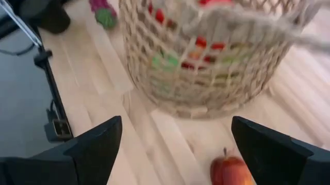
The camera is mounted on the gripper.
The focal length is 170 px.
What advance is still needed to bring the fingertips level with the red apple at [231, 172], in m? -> 0.12 m
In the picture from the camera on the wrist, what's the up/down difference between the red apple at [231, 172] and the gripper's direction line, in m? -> down by 0.16 m
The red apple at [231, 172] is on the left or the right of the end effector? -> right
